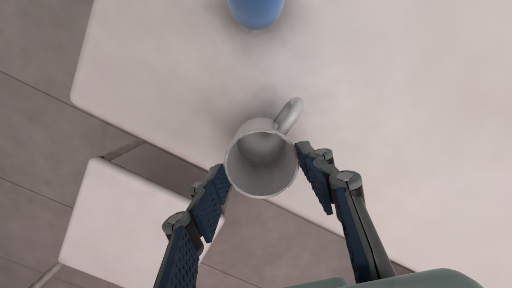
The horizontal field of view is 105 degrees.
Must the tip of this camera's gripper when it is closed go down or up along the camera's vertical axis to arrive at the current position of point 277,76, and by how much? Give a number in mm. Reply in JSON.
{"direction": "up", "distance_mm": 108}

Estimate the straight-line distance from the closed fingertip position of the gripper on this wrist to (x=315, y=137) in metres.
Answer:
0.127

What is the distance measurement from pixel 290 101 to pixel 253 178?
93mm

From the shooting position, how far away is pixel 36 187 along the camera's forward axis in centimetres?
114.1

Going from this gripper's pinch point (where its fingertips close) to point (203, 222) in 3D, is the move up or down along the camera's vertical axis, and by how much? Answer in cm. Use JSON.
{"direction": "down", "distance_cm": 2.2}

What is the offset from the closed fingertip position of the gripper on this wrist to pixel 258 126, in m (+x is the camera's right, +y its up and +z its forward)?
(-0.003, 0.042, 0.015)

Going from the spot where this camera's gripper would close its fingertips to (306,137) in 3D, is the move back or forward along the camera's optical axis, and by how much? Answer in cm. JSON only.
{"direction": "forward", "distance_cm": 9.7}

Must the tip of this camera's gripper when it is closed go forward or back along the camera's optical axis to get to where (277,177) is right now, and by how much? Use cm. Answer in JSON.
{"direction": "forward", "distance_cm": 4.8}

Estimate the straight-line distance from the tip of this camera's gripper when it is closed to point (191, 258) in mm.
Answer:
83

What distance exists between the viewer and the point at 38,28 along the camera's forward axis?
903 mm

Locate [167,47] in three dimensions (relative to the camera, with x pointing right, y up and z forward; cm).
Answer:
(-10.5, 11.5, 23.7)

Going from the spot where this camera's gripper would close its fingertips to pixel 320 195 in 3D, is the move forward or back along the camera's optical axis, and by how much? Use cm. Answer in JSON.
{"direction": "back", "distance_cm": 5.2}

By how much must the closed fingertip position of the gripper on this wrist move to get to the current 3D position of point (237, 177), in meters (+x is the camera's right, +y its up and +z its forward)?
(-0.024, -0.009, 0.036)

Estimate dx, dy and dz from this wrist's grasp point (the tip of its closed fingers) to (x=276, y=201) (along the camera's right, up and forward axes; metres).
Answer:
(0.026, -0.060, 0.128)

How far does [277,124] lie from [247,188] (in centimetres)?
7.8

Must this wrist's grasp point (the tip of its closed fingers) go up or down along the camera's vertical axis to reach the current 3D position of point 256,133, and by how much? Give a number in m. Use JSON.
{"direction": "up", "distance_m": 0.038}

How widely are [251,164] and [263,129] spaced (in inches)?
3.66

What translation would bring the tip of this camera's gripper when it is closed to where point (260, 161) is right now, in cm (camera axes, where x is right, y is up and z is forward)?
(0.1, 0.3, 8.8)

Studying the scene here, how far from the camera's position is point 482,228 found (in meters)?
0.302

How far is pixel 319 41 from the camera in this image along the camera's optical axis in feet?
0.762
